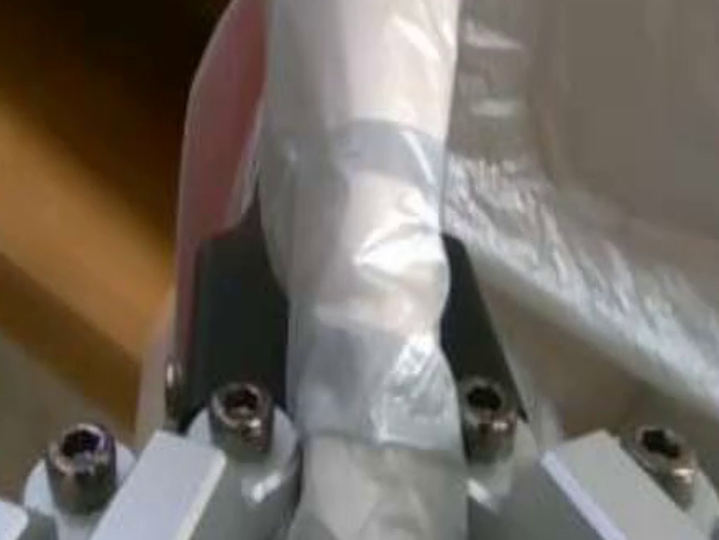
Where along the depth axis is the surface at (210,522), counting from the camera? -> 3.2 in
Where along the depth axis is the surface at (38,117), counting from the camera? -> 19.6 in
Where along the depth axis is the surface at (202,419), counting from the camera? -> 3.8 in
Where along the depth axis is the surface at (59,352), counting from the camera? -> 19.1 in
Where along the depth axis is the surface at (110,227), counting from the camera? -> 19.8 in
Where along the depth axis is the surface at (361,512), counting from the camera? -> 3.7 in
